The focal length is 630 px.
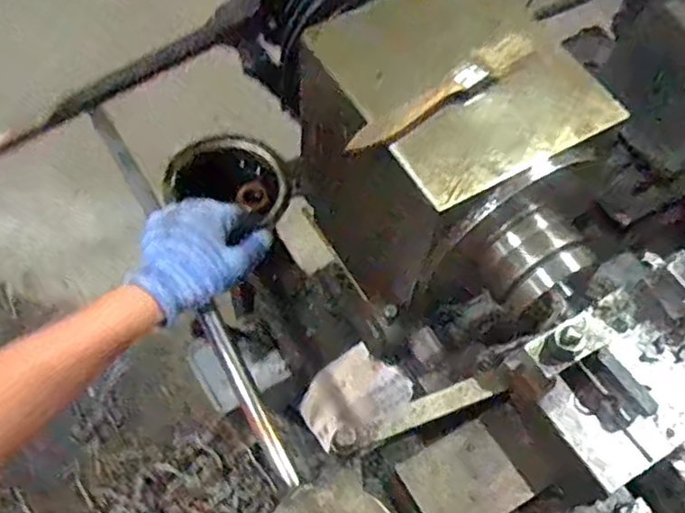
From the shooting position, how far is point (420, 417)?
45.2 centimetres

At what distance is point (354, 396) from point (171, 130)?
1.507ft

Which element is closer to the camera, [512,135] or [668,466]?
[512,135]

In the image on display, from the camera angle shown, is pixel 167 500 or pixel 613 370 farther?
pixel 167 500

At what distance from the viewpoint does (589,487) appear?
44.6 cm

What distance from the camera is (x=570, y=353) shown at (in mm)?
397

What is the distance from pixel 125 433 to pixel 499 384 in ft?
3.484

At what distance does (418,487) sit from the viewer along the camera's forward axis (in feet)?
1.430

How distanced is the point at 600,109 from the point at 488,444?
0.800 feet

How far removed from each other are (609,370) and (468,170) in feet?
0.529

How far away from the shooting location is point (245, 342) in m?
0.687

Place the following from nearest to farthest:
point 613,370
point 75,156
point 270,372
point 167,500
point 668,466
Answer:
point 613,370
point 668,466
point 75,156
point 270,372
point 167,500

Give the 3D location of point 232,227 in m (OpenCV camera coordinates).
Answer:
(-0.089, -0.022, 0.513)

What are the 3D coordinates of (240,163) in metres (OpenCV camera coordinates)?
(-0.111, -0.099, 0.700)

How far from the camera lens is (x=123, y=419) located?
130.0cm

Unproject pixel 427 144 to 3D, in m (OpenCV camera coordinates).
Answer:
(0.054, -0.070, 0.417)

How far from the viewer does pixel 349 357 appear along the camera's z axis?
62.7 cm

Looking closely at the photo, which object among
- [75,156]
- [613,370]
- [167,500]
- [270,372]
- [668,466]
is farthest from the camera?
[167,500]

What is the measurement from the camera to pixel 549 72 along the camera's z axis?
45.2cm

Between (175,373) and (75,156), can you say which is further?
(175,373)

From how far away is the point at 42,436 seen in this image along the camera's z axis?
1.254m

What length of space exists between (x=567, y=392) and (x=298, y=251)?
1.114 feet

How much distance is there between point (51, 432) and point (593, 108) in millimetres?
1219
